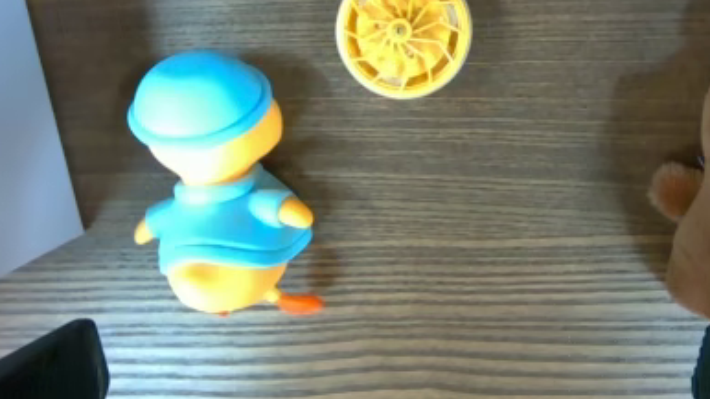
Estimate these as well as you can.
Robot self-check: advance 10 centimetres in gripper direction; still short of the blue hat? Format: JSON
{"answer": true}
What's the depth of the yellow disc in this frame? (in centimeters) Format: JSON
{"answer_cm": 22.5}
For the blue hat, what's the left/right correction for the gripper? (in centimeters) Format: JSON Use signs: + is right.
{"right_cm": -7.3}
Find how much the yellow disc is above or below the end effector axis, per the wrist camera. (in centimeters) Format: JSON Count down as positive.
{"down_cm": -1.8}
